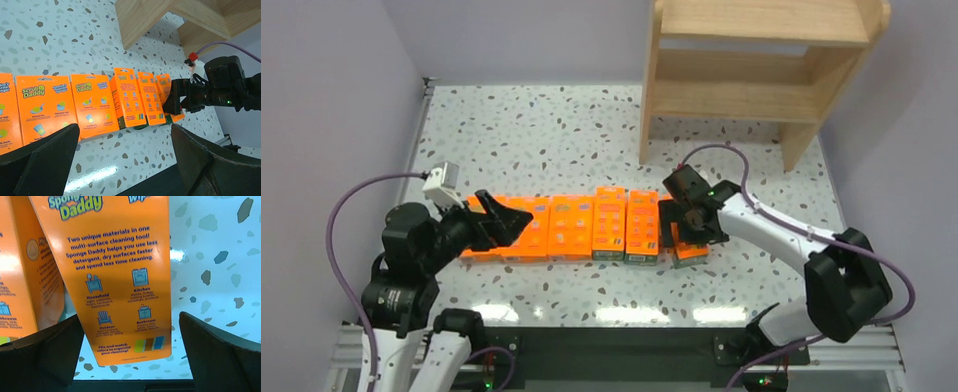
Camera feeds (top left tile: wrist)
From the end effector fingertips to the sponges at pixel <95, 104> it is 25.1 centimeters.
